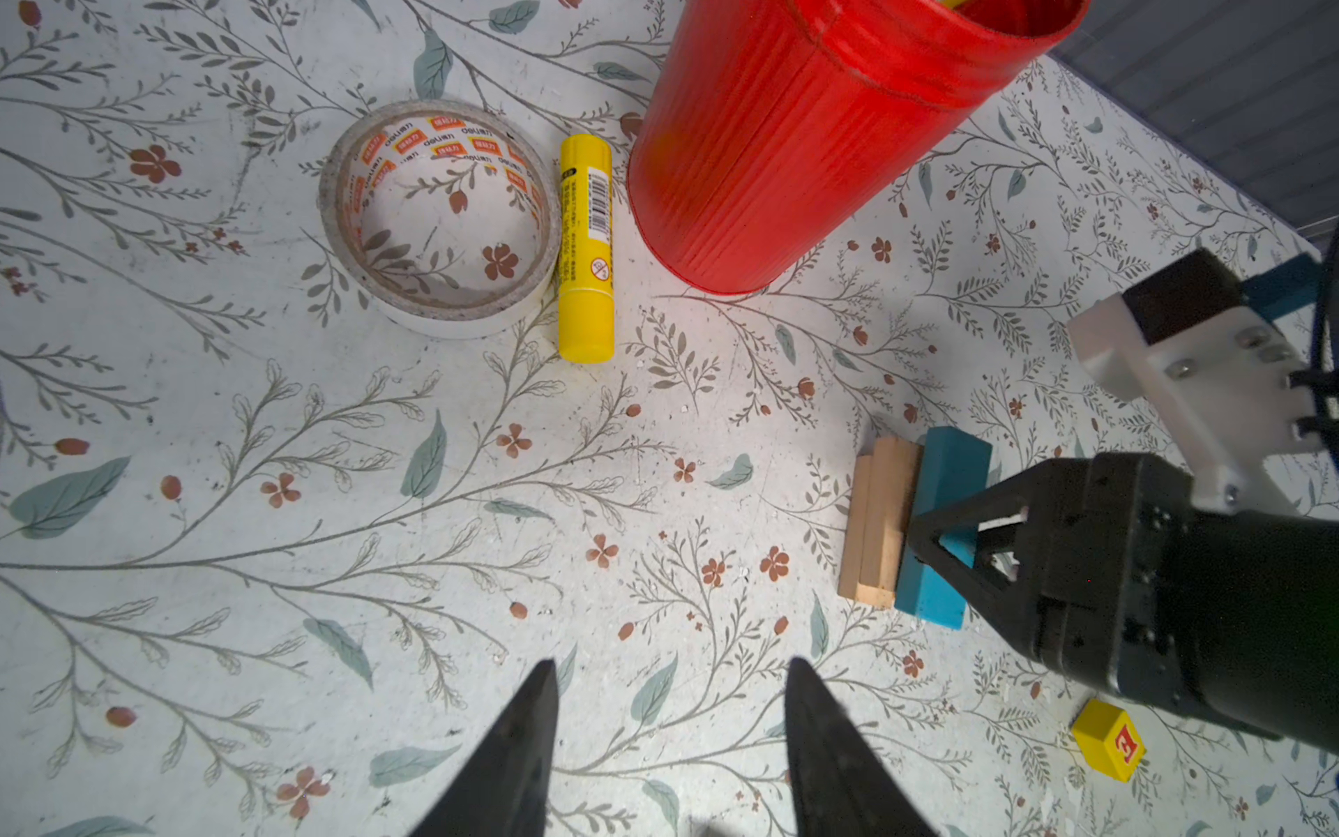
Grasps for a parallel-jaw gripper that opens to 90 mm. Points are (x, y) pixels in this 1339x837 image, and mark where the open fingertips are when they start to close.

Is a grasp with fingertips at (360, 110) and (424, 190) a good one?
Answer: Yes

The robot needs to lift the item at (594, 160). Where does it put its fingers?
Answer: [[468, 391], [485, 260]]

